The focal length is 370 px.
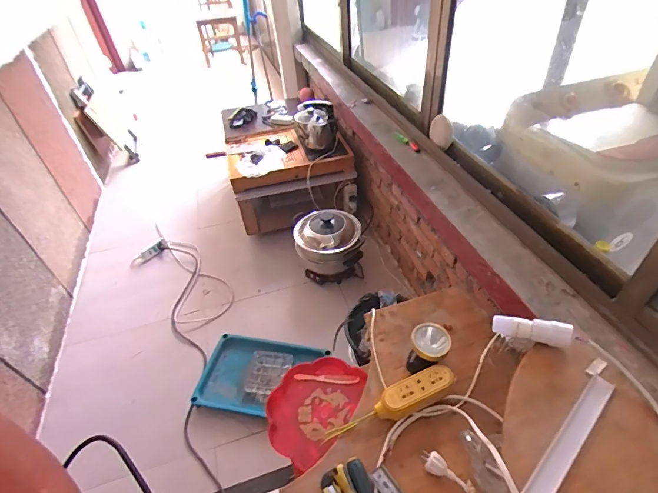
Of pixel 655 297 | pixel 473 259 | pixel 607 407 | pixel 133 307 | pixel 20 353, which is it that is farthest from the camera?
pixel 133 307

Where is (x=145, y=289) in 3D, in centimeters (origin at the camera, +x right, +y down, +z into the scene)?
(-87.6, 20.7, 178.3)

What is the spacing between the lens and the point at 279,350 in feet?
4.535

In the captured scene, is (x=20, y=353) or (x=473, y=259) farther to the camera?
(x=20, y=353)

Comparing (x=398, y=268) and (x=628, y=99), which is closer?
(x=628, y=99)

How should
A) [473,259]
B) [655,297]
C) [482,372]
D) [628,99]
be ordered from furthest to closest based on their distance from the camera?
1. [628,99]
2. [473,259]
3. [482,372]
4. [655,297]

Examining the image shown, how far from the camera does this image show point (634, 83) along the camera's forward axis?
1112mm

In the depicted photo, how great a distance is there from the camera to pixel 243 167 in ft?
5.415

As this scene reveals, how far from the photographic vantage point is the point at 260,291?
1.651m

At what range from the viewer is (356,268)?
1.596 metres

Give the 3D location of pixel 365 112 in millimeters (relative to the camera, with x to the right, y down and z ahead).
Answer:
(151, -559, 1559)

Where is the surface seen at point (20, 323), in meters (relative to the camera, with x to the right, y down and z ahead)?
(-1.091, 0.272, 1.322)

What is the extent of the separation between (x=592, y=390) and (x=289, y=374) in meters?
0.674

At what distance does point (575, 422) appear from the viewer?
526mm

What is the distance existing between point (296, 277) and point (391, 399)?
3.251ft

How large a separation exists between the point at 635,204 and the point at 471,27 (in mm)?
1253

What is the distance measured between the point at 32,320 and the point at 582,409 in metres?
1.681

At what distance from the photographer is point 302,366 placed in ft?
3.298

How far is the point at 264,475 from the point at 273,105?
179.1cm

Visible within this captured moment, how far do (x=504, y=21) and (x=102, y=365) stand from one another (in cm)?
227.8

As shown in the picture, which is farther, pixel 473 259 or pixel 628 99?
pixel 628 99

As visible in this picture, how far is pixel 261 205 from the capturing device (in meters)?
1.904

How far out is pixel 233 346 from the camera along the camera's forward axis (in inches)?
55.94
